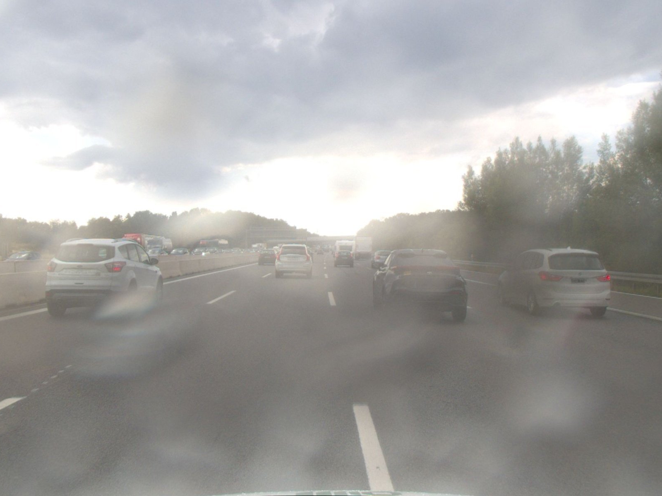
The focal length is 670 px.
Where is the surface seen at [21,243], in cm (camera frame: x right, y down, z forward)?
(-578, -8, 1231)

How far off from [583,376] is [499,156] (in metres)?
47.5

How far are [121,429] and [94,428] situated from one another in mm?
234

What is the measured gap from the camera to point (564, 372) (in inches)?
339

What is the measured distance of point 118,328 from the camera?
1288 centimetres

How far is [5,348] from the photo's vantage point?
33.7 ft

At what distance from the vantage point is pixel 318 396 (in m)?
7.08

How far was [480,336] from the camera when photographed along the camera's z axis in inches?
488

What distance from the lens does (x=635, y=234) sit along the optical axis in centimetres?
3345

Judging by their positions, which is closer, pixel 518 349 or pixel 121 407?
pixel 121 407

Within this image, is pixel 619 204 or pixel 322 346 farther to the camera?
pixel 619 204

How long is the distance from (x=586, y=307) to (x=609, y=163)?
2247 centimetres

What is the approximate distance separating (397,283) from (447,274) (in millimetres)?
984

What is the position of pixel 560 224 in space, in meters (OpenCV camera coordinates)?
(17.87, -1.77, 52.62)

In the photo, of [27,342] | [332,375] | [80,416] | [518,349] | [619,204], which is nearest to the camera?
[80,416]

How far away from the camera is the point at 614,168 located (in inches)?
1377

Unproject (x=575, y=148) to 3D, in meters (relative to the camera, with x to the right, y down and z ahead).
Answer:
(18.51, -7.21, 51.09)

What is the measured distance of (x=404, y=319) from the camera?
13142 mm

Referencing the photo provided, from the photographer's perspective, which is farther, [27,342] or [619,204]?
[619,204]

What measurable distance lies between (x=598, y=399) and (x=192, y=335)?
279 inches

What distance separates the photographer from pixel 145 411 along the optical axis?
21.0 ft

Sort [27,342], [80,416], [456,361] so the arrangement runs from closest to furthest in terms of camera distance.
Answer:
[80,416] < [456,361] < [27,342]

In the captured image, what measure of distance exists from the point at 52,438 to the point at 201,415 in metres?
1.34
